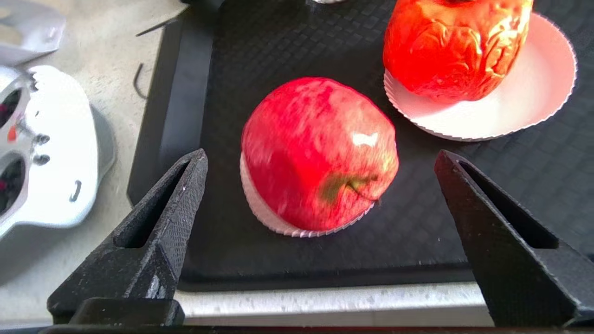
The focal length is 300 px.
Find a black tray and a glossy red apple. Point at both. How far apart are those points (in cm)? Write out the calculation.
Black tray: pixel (287, 260), depth ≈ 19.7 cm
Glossy red apple: pixel (306, 139), depth ≈ 13.4 cm
Offset across the image ≈ 7.3 cm
Depth offset = 19.7 − 13.4 = 6.3 cm
Total distance = √(offset across the image² + depth offset²) = √(7.3² + 6.3²) = 9.6 cm
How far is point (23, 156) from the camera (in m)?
0.234
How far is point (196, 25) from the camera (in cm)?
29.5
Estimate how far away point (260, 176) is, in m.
0.149
